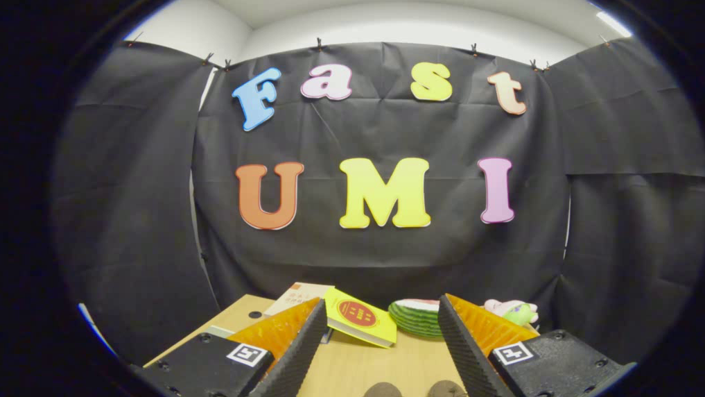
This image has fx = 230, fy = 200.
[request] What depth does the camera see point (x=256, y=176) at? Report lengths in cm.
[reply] 94.9 cm.
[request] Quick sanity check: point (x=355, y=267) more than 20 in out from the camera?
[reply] Yes.
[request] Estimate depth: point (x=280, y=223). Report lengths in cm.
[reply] 92.2 cm.
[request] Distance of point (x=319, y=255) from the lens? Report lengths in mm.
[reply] 887 mm.
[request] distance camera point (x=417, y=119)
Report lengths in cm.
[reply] 85.8 cm.
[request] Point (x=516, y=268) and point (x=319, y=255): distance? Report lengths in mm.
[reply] 870 mm.
